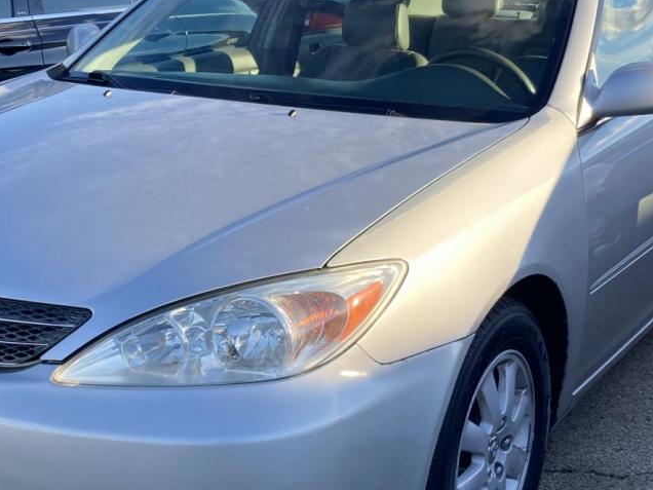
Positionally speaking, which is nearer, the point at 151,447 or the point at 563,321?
the point at 151,447

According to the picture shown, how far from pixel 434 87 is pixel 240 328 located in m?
1.25

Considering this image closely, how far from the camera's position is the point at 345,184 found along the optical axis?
2614mm

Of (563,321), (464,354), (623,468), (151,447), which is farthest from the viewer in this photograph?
(623,468)

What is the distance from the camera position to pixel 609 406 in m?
4.07

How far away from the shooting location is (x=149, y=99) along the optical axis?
132 inches

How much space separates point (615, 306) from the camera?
3.40 meters

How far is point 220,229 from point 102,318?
1.09 ft

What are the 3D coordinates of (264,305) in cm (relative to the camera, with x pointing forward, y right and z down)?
(225, -12, 12)

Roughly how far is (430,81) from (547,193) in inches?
22.3

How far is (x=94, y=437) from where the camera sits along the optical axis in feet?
6.99

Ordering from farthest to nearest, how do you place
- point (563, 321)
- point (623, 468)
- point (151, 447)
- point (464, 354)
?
point (623, 468), point (563, 321), point (464, 354), point (151, 447)

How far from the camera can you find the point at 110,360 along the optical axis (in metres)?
2.21

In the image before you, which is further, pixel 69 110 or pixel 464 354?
pixel 69 110

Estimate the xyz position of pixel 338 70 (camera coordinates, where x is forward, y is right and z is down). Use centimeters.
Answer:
(344, 3, -51)

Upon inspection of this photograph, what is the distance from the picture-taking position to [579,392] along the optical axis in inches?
130

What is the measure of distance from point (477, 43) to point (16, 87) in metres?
1.43

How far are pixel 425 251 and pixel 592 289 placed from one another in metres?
0.88

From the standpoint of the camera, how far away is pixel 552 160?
2.96 metres

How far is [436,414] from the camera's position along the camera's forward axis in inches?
94.5

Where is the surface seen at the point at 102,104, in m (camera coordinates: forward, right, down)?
(3.32, -0.64, -0.40)

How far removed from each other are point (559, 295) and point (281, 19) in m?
1.38
